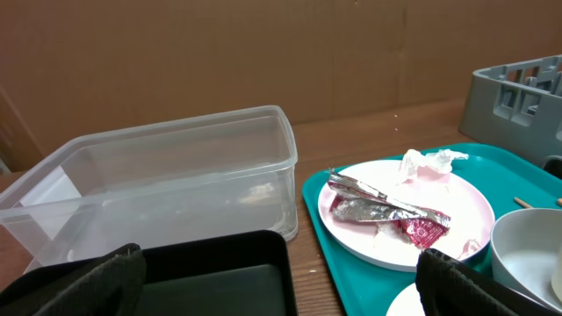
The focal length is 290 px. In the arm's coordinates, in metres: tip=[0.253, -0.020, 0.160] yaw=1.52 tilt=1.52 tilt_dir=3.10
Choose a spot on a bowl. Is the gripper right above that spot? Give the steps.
Bowl: pixel (525, 240)
Where the gripper would land: below the picture
Offset right in the picture: about 0.214 m
Offset up in the picture: about 0.128 m
Picture right, in the arm's axes = (cos(yaw), sin(yaw)) = (cos(1.52), sin(1.52)) = (0.051, 0.999)
Picture up, in the arm's axes = (-sin(yaw), cos(yaw)) = (-0.999, 0.051)
Move = offset right * picture right + offset up * picture up = 0.214 * (0.051, 0.999) + 0.128 * (-0.999, 0.051) = (-0.117, 0.220) m
Target = tip + move = (0.253, -0.020) + (-0.117, 0.220) = (0.136, 0.200) m
Length of the move = sqrt((-0.117)^2 + 0.220^2) = 0.249 m
Lined up (within 0.02 m)? 0.249 >= 0.02, so no
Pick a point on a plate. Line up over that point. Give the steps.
Plate: pixel (442, 192)
Where the gripper would land: below the picture
Offset right in the picture: about 0.185 m
Offset up in the picture: about 0.223 m
Picture right, in the arm's axes = (cos(yaw), sin(yaw)) = (cos(1.52), sin(1.52)) = (0.051, 0.999)
Picture up, in the arm's axes = (-sin(yaw), cos(yaw)) = (-0.999, 0.051)
Move = offset right * picture right + offset up * picture up = 0.185 * (0.051, 0.999) + 0.223 * (-0.999, 0.051) = (-0.213, 0.196) m
Target = tip + move = (0.253, -0.020) + (-0.213, 0.196) = (0.040, 0.176) m
Length of the move = sqrt((-0.213)^2 + 0.196^2) = 0.289 m
Lined up already (within 0.02 m)? 0.289 >= 0.02, so no
